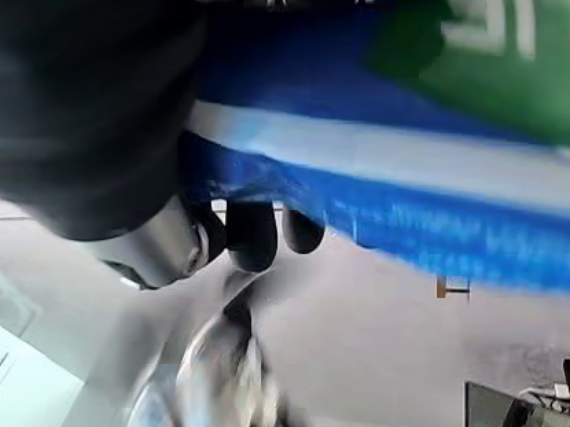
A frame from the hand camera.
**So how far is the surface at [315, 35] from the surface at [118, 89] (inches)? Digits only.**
1.6

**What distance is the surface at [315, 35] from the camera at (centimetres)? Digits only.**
8.3

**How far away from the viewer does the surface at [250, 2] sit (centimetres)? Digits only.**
8.7

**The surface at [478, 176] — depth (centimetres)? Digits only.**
6.6

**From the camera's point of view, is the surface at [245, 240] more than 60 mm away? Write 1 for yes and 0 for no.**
1

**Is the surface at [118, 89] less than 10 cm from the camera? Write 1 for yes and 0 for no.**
1

